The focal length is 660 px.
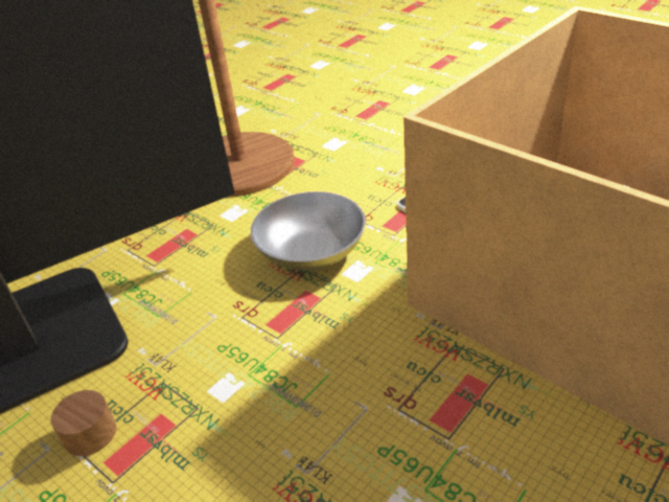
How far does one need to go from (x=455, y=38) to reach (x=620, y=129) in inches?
22.02

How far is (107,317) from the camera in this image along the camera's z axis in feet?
2.332

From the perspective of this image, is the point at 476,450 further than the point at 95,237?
No

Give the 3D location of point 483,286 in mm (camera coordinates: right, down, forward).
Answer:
(135, 32, 602)

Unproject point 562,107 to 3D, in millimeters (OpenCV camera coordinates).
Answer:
(270, -170, 783)

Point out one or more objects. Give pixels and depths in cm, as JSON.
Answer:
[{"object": "bowl", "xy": [308, 229], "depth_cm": 80.9}, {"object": "cylinder", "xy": [84, 423], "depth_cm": 57.5}]

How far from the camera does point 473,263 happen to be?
23.45 inches

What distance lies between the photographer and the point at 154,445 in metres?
0.590

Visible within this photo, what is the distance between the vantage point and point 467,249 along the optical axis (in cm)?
59.1

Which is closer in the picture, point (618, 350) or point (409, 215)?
point (618, 350)

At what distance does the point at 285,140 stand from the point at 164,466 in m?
0.532

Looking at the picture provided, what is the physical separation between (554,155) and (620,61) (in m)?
0.143

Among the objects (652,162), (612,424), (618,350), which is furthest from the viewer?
(652,162)

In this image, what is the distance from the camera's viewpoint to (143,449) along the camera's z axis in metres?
0.588

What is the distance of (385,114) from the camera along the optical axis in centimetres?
103.0

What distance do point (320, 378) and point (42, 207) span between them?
1.022 ft

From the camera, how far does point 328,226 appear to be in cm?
80.5

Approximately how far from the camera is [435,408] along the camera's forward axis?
59.4 centimetres
